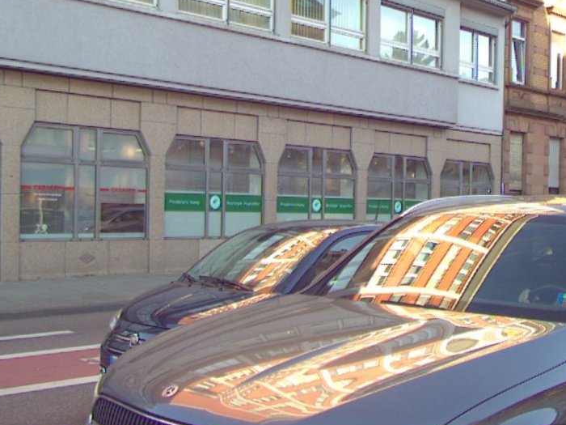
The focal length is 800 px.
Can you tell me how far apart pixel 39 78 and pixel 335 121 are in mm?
8582

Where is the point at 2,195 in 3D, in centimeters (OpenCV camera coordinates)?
(-540, -31, 1525)

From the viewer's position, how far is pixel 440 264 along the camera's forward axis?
483cm

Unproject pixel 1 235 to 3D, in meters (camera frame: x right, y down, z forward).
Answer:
(-5.42, 0.43, 15.26)

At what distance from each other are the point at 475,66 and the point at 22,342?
19.7 meters

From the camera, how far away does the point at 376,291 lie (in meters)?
3.80

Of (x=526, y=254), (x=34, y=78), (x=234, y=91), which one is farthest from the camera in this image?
(x=234, y=91)

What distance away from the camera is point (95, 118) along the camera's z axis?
54.5 feet

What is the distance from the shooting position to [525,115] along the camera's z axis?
28.1 metres

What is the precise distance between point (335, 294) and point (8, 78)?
509 inches

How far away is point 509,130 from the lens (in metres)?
27.5

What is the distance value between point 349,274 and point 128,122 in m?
13.6

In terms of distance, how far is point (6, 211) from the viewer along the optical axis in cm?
1531

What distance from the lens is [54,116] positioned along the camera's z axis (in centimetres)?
1598

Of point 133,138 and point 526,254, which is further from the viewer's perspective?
point 133,138

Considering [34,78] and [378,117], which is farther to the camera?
[378,117]

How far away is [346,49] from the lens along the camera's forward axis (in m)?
21.1

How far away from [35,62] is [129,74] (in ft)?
6.91

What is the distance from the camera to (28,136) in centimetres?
1572

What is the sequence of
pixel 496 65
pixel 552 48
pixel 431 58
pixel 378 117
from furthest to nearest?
pixel 552 48 > pixel 496 65 > pixel 431 58 > pixel 378 117

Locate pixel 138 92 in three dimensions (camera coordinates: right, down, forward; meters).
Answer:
(-3.13, -2.49, 17.25)

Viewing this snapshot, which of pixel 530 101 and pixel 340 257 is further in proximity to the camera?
pixel 530 101

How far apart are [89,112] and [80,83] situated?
0.60m
